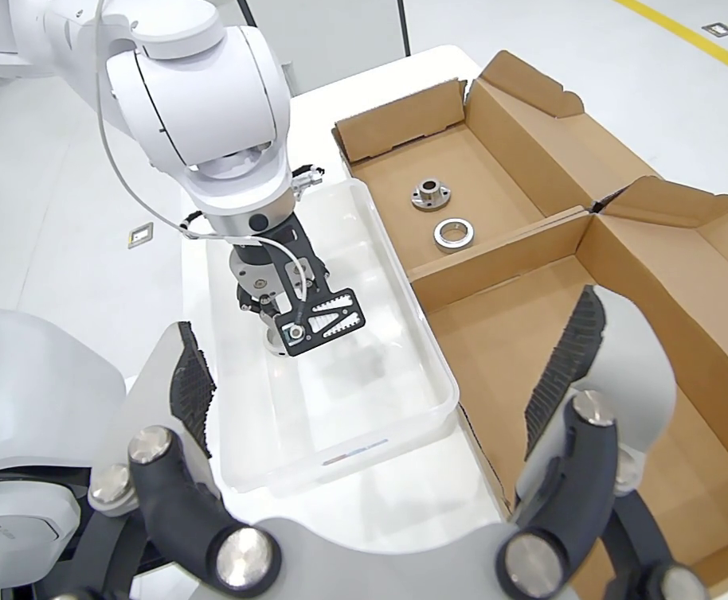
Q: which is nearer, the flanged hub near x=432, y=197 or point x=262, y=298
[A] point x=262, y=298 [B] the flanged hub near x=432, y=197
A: [A]
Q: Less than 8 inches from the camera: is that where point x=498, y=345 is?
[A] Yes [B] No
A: [B]
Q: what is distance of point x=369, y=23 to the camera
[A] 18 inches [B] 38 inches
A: [B]
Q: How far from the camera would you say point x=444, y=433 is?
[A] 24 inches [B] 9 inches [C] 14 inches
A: [C]
